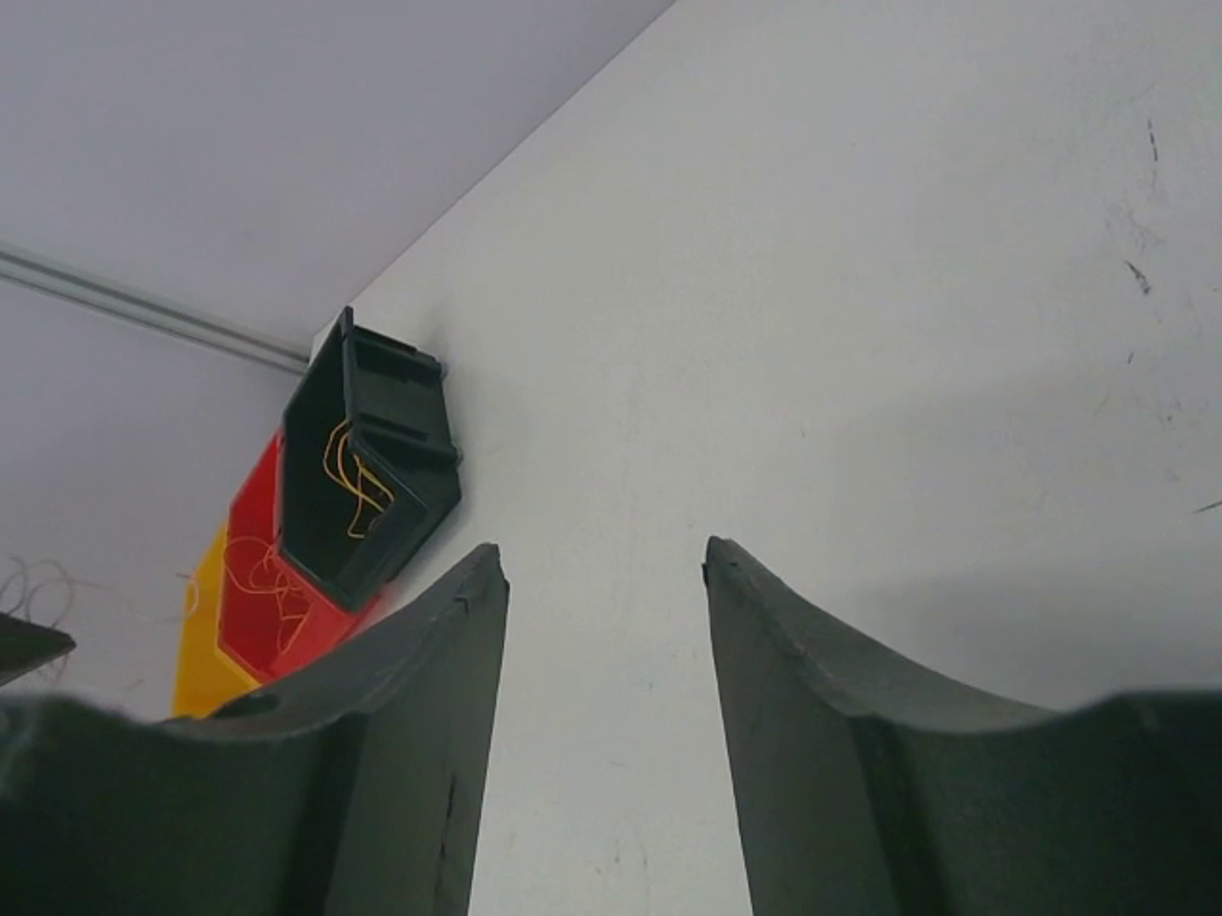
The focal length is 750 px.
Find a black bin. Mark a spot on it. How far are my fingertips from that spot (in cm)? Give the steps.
Where the fingertips would meet: pixel (606, 556), depth: about 14.9 cm
Black bin: pixel (367, 428), depth: about 45.8 cm
Ahead = object depth - fingertip depth = 45.8 - 14.9 = 30.9 cm
Right of the fingertips: about -15.0 cm
Down from the fingertips: about -4.2 cm
Total distance = sqrt(ahead^2 + right^2 + down^2) = sqrt(30.9^2 + (-15.0)^2 + (-4.2)^2) = 34.6 cm
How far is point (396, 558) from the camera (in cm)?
48.4
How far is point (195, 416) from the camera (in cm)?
85.2
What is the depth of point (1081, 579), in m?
0.20
